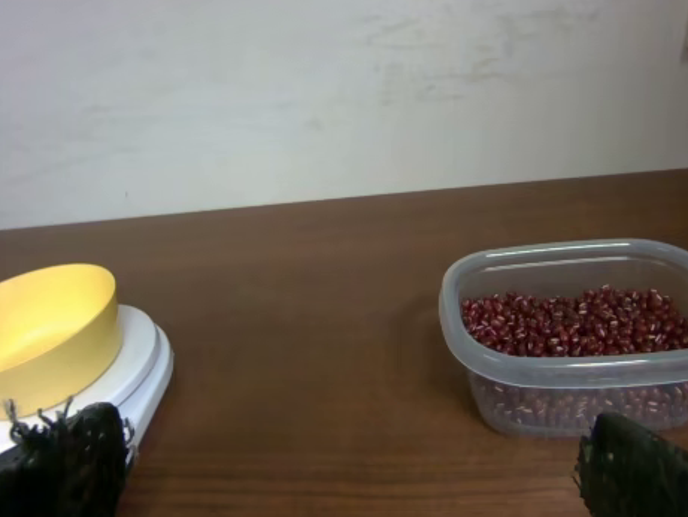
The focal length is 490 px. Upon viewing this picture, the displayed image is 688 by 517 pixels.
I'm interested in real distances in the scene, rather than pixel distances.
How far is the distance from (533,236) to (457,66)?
0.698 ft

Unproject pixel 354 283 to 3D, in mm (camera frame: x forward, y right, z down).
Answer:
(455, 10, 23)

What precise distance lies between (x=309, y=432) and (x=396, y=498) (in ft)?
0.237

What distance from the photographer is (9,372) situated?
0.270 meters

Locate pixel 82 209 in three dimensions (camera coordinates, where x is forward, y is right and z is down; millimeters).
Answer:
(668, -355, -66)

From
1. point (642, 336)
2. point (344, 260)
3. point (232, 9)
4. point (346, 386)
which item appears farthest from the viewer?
point (232, 9)

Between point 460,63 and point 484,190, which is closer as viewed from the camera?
point 460,63

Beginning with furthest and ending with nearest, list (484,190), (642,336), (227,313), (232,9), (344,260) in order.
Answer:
(484,190), (232,9), (344,260), (227,313), (642,336)

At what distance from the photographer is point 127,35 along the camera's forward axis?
551 millimetres

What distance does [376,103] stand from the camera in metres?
0.568

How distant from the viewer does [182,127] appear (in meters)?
0.599

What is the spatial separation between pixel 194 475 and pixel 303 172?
404 millimetres

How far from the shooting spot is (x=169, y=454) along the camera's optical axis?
31.1 cm

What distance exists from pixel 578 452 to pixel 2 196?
741mm

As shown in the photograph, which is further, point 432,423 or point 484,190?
point 484,190

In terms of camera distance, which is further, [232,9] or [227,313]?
[232,9]

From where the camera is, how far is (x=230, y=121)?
592mm

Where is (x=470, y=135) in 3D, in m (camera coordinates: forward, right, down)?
(0.578, 0.154, -0.149)

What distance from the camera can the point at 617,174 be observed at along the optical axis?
58.6 cm

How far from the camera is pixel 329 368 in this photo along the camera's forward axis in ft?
1.181

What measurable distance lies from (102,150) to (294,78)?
10.51 inches

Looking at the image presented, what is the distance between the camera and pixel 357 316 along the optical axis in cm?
41.0

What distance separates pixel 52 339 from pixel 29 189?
1.272ft
